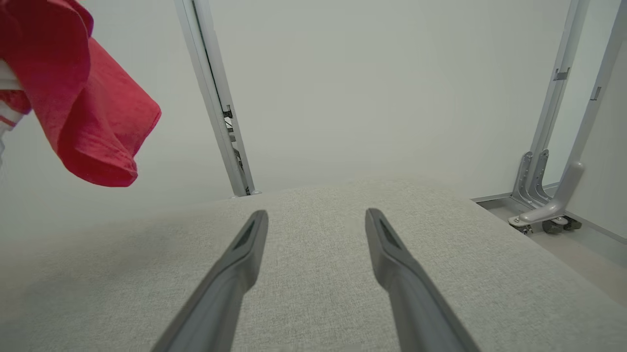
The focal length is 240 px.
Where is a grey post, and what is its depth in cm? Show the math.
Position in the image: (215, 97)
Edges: (204, 100), (230, 93)
Size in the image = √((230 − 204)² + (100 − 93)²) = 27 px
Actual size ≈ 7.0 cm
Depth = focal length × actual size / size in the image = 240 × 7.0 / 27 = 62.2 cm
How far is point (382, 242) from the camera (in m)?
0.09
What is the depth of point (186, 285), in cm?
25.6
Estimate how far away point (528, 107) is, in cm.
73.8
